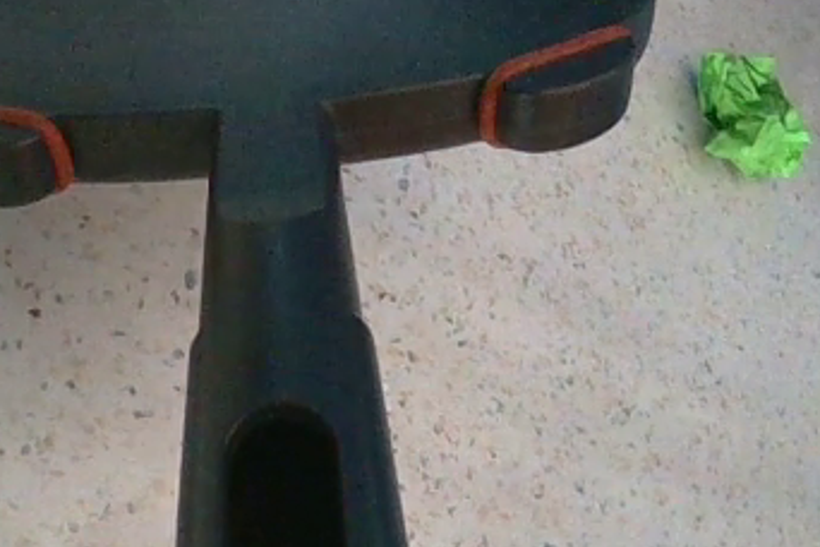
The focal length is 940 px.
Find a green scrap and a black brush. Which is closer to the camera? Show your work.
Green scrap: pixel (761, 135), depth ≈ 36.9 cm
Black brush: pixel (260, 39), depth ≈ 15.4 cm
Compare the depths: 15.4 < 36.9
Closer to the camera: black brush
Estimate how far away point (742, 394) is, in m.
0.364
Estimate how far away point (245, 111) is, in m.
0.145
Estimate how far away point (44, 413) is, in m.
0.201
